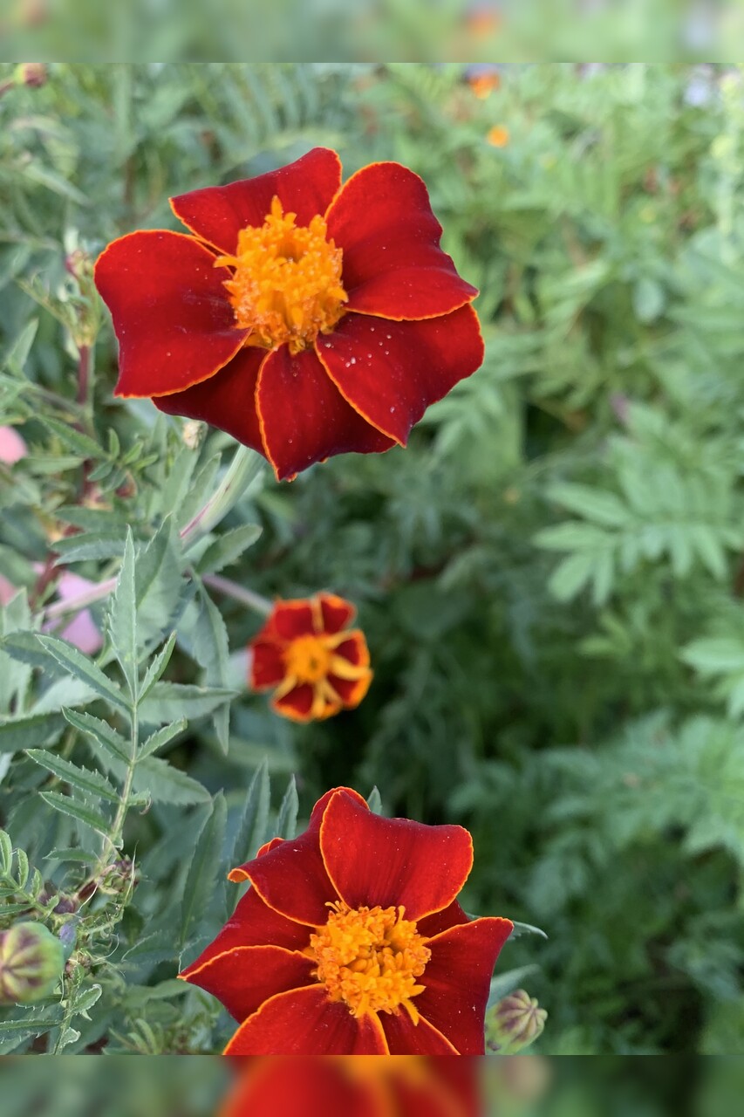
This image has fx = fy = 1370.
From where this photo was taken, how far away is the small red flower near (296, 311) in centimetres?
16.3 centimetres
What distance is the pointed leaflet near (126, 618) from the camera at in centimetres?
15.6 centimetres
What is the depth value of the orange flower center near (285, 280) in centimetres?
16.1 centimetres
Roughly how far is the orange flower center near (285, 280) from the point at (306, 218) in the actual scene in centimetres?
1.4 centimetres
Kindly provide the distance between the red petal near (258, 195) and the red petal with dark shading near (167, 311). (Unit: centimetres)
2.1 centimetres
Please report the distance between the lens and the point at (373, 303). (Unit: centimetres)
16.3 centimetres
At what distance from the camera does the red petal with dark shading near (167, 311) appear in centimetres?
16.1 centimetres
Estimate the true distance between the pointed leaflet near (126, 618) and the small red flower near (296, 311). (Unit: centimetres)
4.1 centimetres
